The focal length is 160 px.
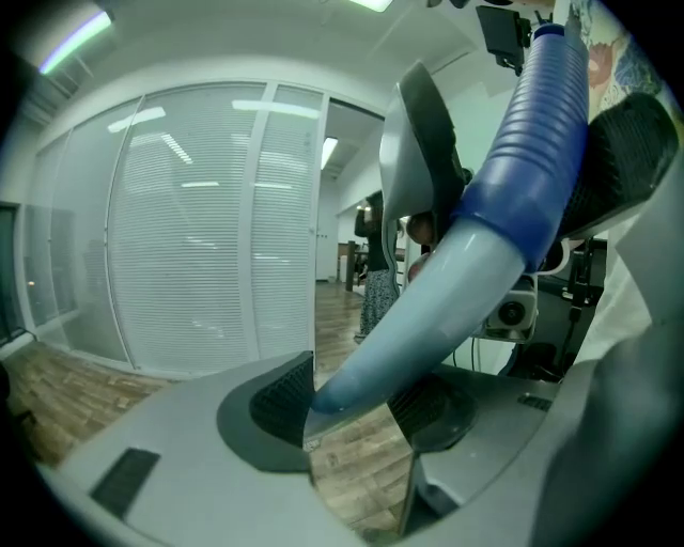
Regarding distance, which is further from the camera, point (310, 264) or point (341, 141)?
point (341, 141)

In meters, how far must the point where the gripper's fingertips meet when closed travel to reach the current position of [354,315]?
2.738

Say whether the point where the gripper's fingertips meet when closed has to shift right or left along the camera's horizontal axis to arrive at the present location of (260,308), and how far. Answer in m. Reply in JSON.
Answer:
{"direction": "left", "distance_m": 0.646}

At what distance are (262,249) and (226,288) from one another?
1.279ft

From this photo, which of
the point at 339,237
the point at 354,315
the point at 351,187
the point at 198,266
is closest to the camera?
the point at 198,266

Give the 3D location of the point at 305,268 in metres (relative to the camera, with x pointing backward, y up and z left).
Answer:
(-1.196, 0.032, 0.308)

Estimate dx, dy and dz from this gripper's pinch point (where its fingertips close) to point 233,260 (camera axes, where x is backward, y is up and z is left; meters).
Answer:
(-0.877, 0.142, 0.787)

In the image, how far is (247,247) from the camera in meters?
1.010

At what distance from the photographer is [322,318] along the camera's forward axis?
2.546 metres

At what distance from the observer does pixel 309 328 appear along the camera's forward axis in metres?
1.279

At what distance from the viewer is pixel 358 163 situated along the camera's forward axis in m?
3.583

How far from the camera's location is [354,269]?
4577 mm

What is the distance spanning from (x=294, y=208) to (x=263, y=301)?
0.721 m

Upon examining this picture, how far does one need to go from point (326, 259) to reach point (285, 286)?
4148 millimetres

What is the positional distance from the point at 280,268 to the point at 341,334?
134.1 centimetres

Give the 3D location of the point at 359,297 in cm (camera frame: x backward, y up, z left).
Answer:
(-384.3, -59.5, -33.0)

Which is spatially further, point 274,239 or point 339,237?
point 339,237

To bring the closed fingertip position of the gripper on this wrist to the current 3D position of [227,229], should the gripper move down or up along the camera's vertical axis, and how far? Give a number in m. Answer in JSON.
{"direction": "up", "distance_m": 0.353}

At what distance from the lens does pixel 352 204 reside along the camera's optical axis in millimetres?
4068

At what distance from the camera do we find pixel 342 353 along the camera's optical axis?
1.673m

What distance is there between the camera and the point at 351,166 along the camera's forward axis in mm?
3958

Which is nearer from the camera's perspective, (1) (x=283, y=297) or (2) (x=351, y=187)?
(1) (x=283, y=297)

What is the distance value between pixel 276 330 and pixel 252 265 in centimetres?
53.7

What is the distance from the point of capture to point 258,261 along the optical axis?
1.057m

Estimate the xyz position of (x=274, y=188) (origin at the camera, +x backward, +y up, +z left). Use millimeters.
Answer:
(-1020, 603, 512)

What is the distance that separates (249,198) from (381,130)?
3.203 m

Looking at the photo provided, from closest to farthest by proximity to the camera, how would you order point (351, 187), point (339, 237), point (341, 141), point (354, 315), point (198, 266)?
point (198, 266)
point (354, 315)
point (341, 141)
point (351, 187)
point (339, 237)
